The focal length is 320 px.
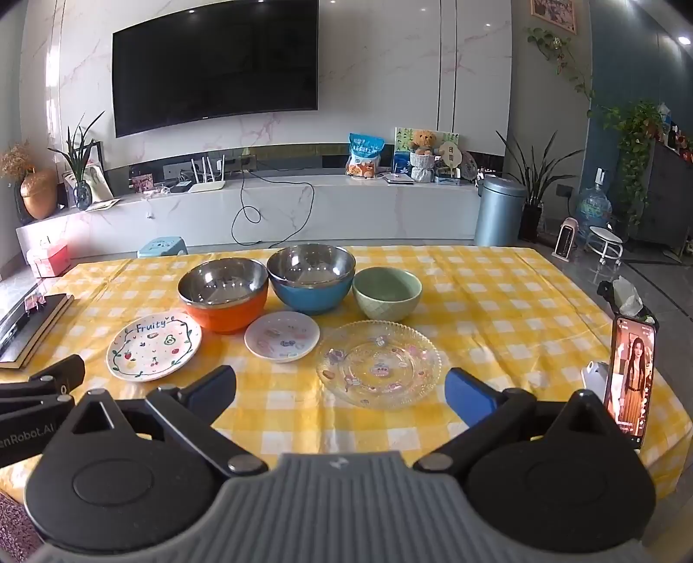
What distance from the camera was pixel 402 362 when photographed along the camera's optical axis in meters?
0.370

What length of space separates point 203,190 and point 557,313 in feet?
5.067

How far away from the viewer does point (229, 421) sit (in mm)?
292

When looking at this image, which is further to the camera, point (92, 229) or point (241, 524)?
point (92, 229)

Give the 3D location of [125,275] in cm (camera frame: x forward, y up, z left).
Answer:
(54.4, 3.3, 43.0)

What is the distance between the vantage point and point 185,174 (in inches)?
62.61

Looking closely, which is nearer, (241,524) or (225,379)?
(241,524)

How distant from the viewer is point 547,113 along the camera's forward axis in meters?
1.522

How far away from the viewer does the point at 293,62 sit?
1273 mm

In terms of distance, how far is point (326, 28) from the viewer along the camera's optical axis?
4.119 ft

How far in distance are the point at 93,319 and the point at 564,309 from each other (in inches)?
31.05

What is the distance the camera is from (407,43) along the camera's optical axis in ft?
4.341

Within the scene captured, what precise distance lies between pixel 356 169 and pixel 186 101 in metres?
0.980

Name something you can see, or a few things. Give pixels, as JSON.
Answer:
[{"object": "glass plate", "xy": [379, 364]}, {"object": "bowls", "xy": [223, 299]}]

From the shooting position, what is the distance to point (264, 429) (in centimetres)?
28.6

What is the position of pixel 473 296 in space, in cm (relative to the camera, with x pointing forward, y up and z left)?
(49.2, -0.7, -21.2)

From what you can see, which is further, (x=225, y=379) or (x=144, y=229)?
(x=144, y=229)

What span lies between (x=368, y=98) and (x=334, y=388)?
5.270 feet
